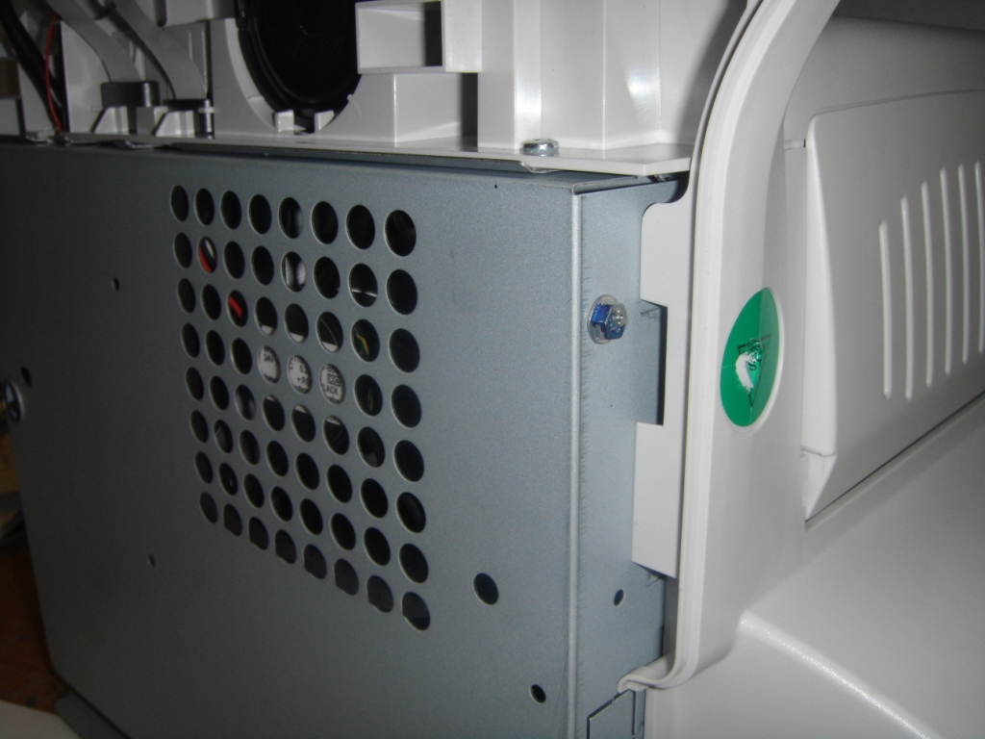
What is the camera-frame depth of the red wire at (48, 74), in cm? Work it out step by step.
Edges: (51, 17), (56, 132)
Physical span across the line of sight: about 3.3 cm
Apparent span = sqrt((56 - 51)^2 + (132 - 17)^2) = 115 px
Focal length: about 1000 px
Distance = focal length * physical span / apparent span = 1000 * 3.3 / 115 = 28.7 cm
